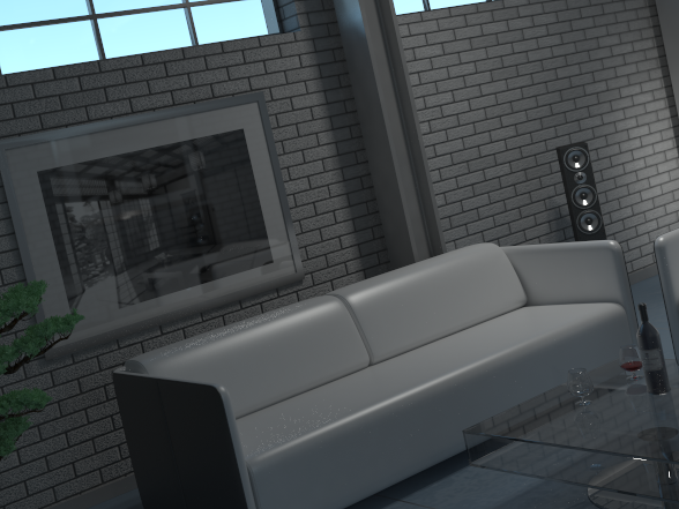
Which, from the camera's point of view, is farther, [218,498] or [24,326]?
[24,326]

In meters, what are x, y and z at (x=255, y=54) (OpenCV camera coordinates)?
(-0.44, -1.04, 5.31)

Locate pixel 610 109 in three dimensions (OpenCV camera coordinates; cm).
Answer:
(180, -98, 704)

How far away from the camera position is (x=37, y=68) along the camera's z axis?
4774mm

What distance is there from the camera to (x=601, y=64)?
7008 mm

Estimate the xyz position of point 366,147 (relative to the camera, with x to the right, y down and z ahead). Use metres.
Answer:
(0.14, -0.58, 5.60)

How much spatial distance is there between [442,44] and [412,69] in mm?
300

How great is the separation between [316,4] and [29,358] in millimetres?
3077

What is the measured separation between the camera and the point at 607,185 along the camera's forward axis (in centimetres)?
699

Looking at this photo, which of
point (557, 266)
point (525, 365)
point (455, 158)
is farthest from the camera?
point (455, 158)

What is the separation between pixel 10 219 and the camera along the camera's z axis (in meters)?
4.46

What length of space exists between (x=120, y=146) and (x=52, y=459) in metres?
1.49

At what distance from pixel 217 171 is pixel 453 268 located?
4.14 feet

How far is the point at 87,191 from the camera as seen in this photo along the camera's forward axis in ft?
15.3

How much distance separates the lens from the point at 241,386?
13.9 feet

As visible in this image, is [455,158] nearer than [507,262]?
No

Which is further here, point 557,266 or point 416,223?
point 416,223

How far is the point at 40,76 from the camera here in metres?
4.58

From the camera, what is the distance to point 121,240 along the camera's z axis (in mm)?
4781

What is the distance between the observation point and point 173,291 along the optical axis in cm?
494

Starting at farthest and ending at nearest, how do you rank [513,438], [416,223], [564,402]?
[416,223] > [564,402] > [513,438]

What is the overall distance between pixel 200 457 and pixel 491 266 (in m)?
2.07

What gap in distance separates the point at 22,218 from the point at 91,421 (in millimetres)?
991
